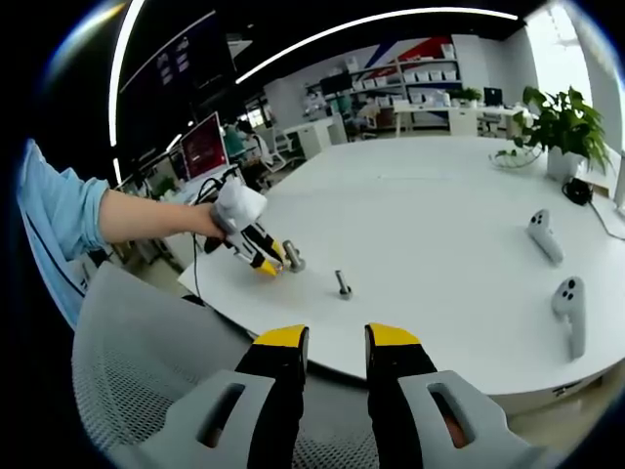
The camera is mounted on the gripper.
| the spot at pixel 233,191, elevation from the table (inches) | 8 |
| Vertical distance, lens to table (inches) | 11 |
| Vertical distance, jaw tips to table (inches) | 6 |
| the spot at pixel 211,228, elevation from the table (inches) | 6 |
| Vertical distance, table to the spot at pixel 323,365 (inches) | 0 |
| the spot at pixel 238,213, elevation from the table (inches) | 7 |
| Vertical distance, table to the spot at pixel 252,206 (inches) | 7 |
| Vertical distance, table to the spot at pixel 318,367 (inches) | 0 |
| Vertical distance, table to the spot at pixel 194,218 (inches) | 8 |
